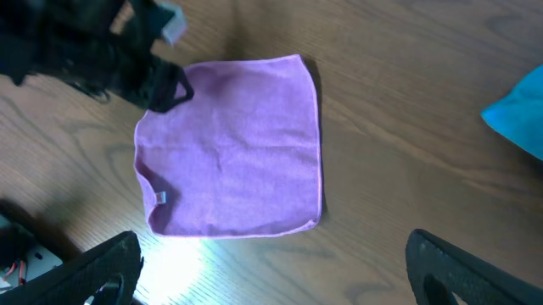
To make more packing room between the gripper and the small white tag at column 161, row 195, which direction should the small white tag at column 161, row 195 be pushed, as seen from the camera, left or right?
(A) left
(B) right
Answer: (A)
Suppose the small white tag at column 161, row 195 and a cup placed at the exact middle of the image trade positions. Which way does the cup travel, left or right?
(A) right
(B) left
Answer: (B)
